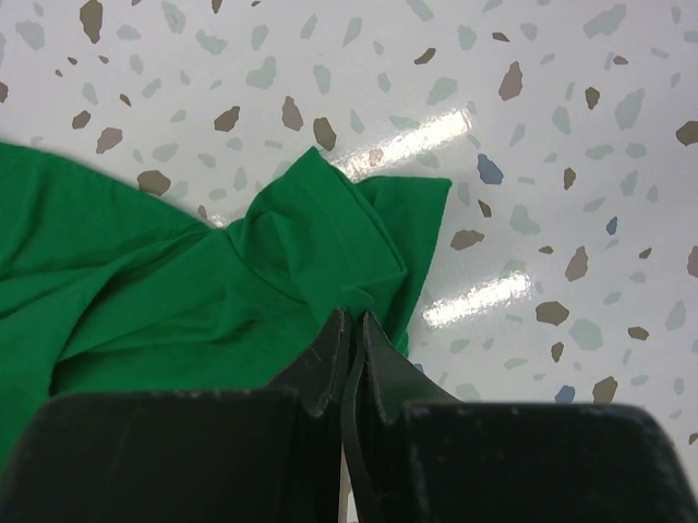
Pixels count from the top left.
camera range to the spot at pixel column 116, row 150 ... 10.6 in
spatial distance the spot at pixel column 49, row 49 to the spot at pixel column 495, row 222 ... 11.6 in
straight-line distance the spot at pixel column 116, row 440 to the spot at pixel column 116, row 150 ... 11.3 in
depth gap the spot at pixel column 49, row 49 vs the spot at pixel column 116, row 440 ... 9.0 in
Euclidean the spot at pixel column 661, row 325–the spot at pixel column 107, row 163 ... 14.5 in
lens-to-spot at pixel column 495, row 222 distance ... 10.5 in
